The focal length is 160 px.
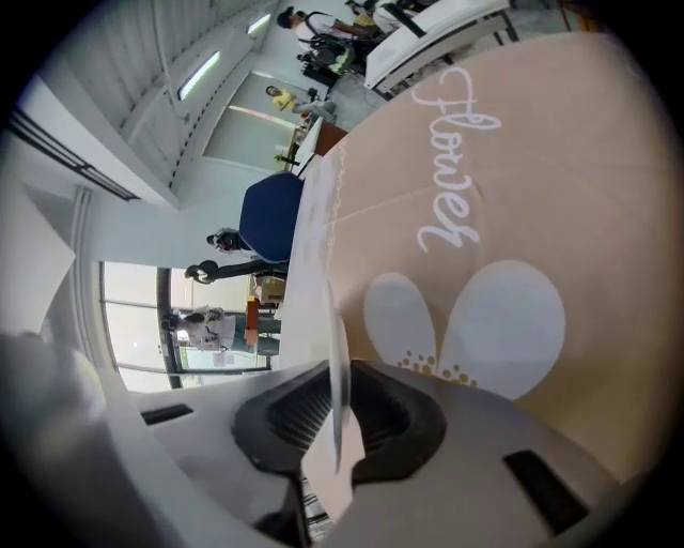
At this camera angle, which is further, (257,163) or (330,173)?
(257,163)

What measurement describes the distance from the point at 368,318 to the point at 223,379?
4.787m

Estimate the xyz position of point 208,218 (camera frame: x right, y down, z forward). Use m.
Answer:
(-2.558, -1.181, 2.493)

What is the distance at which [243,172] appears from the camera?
2.665 meters

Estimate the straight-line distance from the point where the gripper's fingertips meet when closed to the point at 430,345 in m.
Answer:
0.065

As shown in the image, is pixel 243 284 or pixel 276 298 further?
pixel 243 284

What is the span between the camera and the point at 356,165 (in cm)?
16.5

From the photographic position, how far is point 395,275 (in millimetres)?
116

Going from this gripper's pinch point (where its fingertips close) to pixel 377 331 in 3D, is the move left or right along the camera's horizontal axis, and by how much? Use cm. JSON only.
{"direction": "right", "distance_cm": 3.5}

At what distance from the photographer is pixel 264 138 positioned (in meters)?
2.823

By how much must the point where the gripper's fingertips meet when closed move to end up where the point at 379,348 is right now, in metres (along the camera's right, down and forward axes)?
(0.036, 0.000, 0.014)

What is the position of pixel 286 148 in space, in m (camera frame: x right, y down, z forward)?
(-1.042, -2.486, 2.476)

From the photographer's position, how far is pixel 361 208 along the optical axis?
0.153 metres

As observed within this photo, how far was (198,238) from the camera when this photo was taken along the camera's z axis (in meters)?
2.458

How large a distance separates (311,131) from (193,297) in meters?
3.683

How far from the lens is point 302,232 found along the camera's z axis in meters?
0.288

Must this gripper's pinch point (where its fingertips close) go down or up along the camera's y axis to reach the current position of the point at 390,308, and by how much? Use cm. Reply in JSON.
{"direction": "up", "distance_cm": 3.2}

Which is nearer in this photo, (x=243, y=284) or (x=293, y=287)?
(x=293, y=287)

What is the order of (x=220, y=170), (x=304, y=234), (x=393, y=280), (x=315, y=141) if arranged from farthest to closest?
1. (x=220, y=170)
2. (x=315, y=141)
3. (x=304, y=234)
4. (x=393, y=280)

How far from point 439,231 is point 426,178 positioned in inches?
1.67

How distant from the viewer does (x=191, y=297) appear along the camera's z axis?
2693mm

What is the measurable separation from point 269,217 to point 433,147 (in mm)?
787

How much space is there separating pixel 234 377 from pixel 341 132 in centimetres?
497.9

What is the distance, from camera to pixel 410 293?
0.105 metres

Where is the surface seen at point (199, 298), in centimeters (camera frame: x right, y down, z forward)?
(-304.3, 37.4, 279.3)

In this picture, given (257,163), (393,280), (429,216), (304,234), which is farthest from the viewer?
(257,163)

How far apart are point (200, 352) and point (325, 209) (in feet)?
14.570
